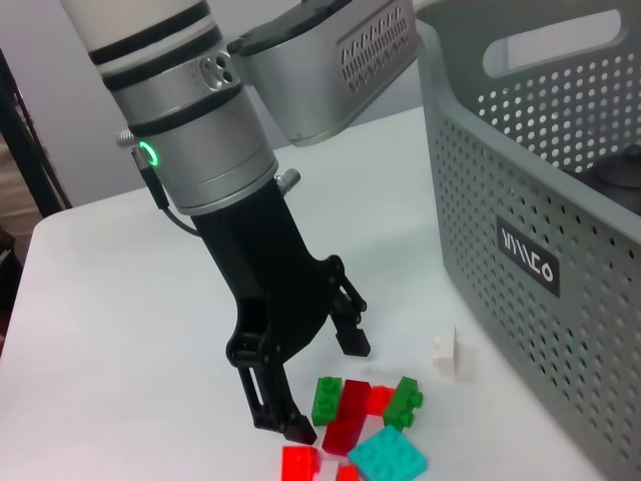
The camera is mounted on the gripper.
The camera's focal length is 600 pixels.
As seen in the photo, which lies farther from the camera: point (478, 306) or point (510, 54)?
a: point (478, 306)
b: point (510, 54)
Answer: b: point (510, 54)
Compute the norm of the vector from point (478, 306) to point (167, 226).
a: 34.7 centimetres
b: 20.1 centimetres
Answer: a: 34.7 centimetres
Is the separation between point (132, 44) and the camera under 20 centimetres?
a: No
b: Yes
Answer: a: No
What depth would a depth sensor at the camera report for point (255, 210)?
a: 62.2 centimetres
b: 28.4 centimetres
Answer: b: 28.4 centimetres
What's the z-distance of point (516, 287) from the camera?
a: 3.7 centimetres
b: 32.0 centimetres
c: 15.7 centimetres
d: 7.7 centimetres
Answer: b: 32.0 centimetres
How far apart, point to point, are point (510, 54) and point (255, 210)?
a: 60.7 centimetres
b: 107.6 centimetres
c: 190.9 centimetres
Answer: a: 60.7 centimetres
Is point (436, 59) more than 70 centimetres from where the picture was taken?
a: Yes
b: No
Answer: b: No
